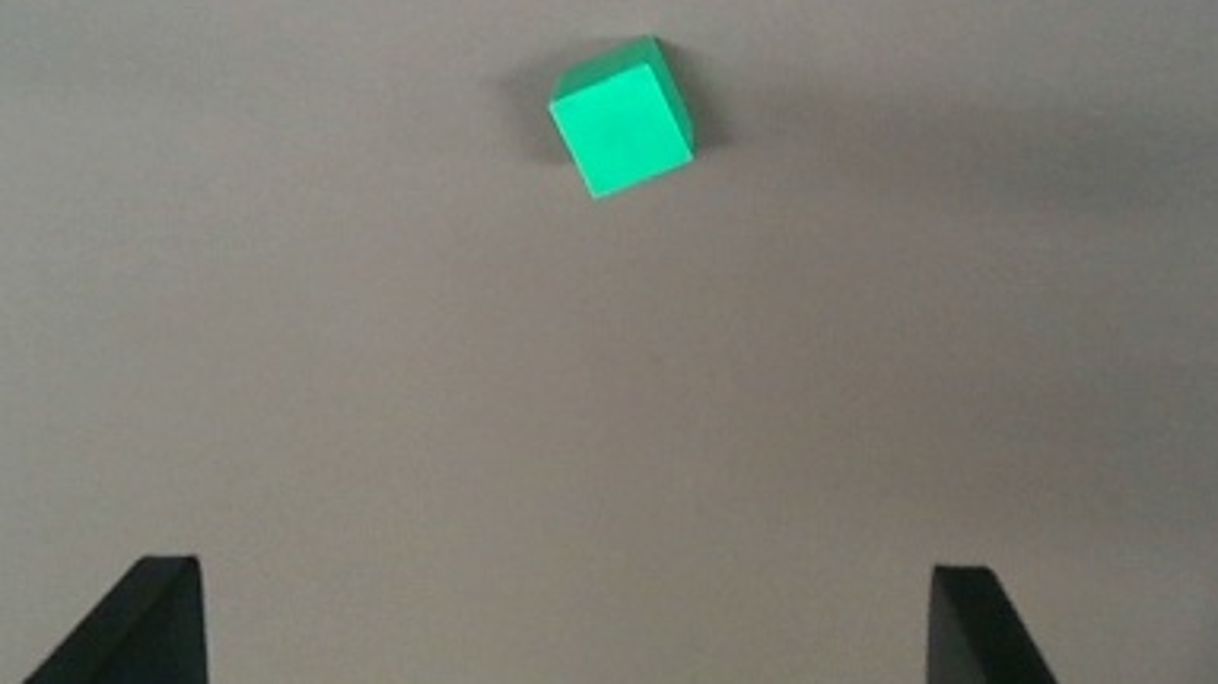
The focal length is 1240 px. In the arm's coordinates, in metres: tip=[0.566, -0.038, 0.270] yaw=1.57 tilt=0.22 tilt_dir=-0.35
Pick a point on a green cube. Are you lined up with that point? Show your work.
Green cube: pixel (624, 119)
Spot straight below the gripper: (667, 162)
Offset right in the image ≈ -0.013 m
Offset up in the image ≈ 0.014 m
Image right, in the arm's axes = (cos(yaw), sin(yaw)) = (cos(1.57), sin(1.57)) = (0.001, 1.000)
Image up, in the arm's axes = (-sin(yaw), cos(yaw)) = (-1.000, 0.001)
Move = offset right × image right + offset up × image up = -0.013 × (0.001, 1.000) + 0.014 × (-1.000, 0.001) = (-0.014, -0.013) m
Target = tip + move = (0.566, -0.038) + (-0.014, -0.013) = (0.552, -0.051) m
Length of the move = √((-0.014)² + (-0.013)²) = 0.019 m
Lined up (within 0.02 m)? 0.019 < 0.02, so yes
